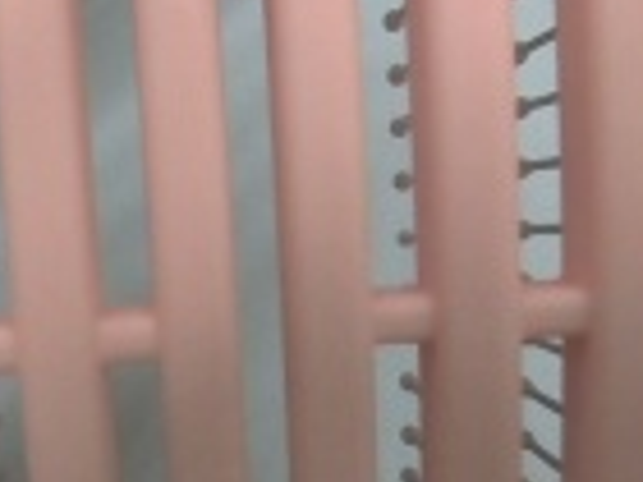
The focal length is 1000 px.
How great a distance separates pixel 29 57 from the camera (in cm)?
6.4

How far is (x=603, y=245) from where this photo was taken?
6.6cm

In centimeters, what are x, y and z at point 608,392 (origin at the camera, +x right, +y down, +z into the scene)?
(1.8, 1.0, 6.7)

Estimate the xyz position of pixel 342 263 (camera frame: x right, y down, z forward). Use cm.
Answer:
(0.1, 0.2, 6.5)

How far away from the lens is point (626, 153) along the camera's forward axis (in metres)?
0.067

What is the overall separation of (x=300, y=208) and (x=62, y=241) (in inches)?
0.61

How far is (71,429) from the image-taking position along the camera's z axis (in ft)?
0.210

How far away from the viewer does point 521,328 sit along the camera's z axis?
2.63 inches

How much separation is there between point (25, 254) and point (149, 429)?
3.33 inches

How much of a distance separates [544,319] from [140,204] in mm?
102

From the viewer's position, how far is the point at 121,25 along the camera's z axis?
16.7cm

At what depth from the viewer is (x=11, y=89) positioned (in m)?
0.064

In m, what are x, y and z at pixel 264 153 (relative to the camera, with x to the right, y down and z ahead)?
(-0.010, -0.014, 0.169)

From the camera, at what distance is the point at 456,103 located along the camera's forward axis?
0.066m

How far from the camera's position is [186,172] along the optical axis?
0.066 m
